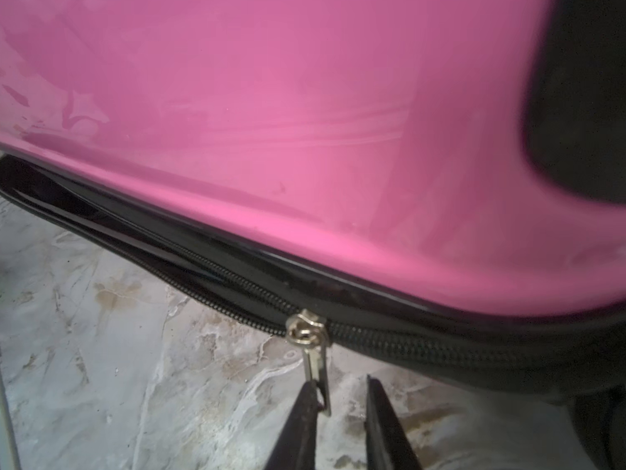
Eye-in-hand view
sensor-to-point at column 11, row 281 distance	34.5 centimetres
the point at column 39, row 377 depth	26.3 centimetres
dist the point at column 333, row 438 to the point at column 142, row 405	14.5 centimetres
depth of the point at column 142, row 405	21.7 centimetres
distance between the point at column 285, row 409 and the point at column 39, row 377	22.9 centimetres
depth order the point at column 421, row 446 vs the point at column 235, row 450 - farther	The point at column 235, row 450
